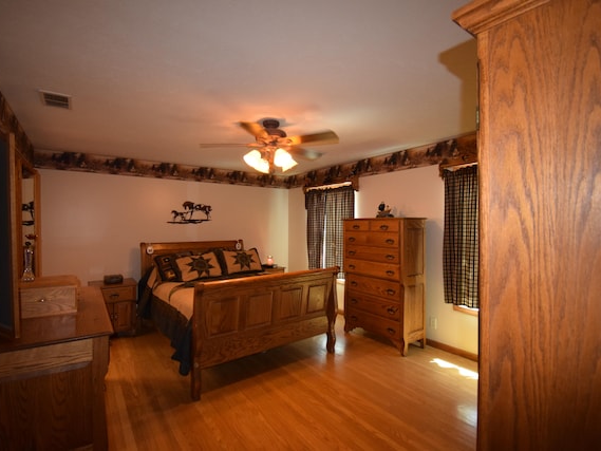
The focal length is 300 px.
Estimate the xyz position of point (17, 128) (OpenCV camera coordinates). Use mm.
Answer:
(-2532, -868, 2573)

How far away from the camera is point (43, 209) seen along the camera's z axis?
11.6 ft

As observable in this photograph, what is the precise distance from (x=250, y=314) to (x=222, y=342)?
349mm

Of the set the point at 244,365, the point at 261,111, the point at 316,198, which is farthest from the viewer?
the point at 316,198

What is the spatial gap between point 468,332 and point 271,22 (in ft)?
11.5

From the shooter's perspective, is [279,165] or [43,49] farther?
[279,165]

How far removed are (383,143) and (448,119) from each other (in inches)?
33.9

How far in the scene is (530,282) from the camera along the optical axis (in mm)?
627

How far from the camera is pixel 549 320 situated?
0.61 m

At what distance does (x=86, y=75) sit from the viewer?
1.78 m

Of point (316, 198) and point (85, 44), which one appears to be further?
point (316, 198)

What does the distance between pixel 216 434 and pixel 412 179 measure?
3.34 m

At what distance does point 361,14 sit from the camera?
4.31 feet

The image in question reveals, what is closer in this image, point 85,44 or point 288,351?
point 85,44

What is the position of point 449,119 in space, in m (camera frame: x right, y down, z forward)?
(1.31, -0.93, 2.70)

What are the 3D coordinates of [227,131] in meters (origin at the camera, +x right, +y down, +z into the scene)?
(-0.72, -0.92, 2.90)

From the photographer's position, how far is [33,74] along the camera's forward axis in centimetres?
176

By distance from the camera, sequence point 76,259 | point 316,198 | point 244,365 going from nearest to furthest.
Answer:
1. point 244,365
2. point 76,259
3. point 316,198

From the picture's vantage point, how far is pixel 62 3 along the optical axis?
1.20 meters

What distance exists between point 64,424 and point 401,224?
3.13 meters

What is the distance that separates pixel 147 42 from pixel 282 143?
1230 millimetres

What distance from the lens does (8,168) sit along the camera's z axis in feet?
4.69

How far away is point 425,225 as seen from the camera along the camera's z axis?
3674 millimetres
